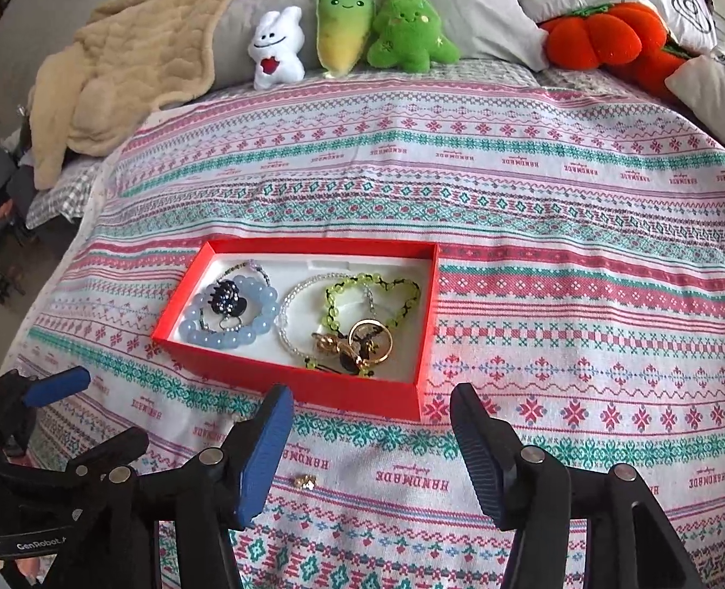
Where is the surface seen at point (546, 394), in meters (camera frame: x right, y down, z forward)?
(0.109, 0.059, 0.169)

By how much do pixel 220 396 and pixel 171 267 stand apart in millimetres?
153

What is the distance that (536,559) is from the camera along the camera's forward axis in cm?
4.0

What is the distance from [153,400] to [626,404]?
33.9 centimetres

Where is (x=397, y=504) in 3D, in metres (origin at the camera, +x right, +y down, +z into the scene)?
(0.018, 0.114, 0.154)

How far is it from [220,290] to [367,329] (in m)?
0.105

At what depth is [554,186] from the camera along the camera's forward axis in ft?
0.930

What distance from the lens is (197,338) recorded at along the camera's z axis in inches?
8.11

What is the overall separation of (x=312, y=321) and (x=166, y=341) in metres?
0.099

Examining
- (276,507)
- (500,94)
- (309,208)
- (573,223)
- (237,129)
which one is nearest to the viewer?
(276,507)

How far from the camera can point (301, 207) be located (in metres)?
0.305

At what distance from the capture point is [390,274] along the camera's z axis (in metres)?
0.206

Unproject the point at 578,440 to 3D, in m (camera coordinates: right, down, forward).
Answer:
(0.124, 0.084, 0.148)

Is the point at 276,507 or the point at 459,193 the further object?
the point at 459,193

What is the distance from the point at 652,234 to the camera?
0.739 feet

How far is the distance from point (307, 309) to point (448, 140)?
25.6 centimetres

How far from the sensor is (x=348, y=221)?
283 millimetres

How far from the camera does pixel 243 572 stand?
0.442ft

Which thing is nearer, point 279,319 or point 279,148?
point 279,319

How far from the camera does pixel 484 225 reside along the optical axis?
0.255 m

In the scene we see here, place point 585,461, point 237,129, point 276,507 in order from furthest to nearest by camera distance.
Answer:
1. point 237,129
2. point 276,507
3. point 585,461

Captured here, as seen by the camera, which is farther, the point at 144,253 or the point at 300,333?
the point at 144,253

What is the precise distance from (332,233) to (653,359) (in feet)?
0.904
